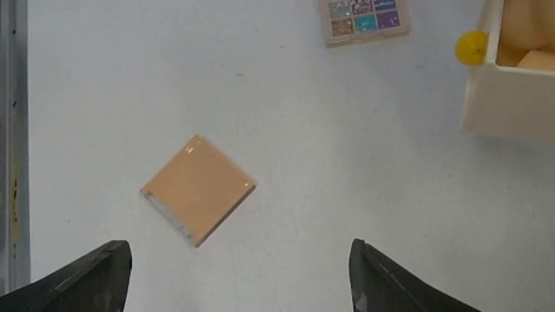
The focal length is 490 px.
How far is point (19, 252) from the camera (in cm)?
40.9
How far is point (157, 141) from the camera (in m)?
0.419
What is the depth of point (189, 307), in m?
0.366
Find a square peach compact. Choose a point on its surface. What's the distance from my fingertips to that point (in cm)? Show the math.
Where the fingertips would meet: at (238, 255), depth ≈ 14.9 cm
Square peach compact: at (198, 189), depth ≈ 39.0 cm
Ahead = object depth − fingertip depth = 39.0 − 14.9 = 24.1 cm
Right of the fingertips ≈ -4.2 cm
Down from the fingertips ≈ -2.6 cm
Distance = √(ahead² + right² + down²) = √(24.1² + (-4.2)² + (-2.6)²) = 24.6 cm
